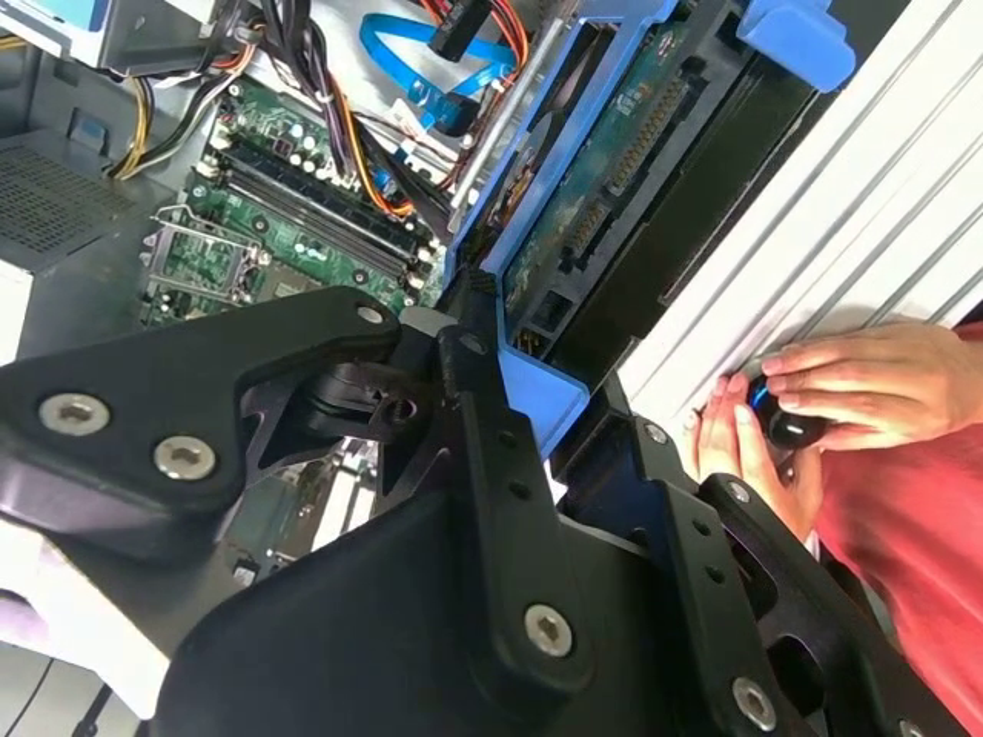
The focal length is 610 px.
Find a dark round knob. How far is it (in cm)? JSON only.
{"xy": [790, 430], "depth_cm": 45.5}
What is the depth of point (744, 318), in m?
0.467
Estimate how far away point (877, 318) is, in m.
0.467
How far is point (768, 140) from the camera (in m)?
0.106
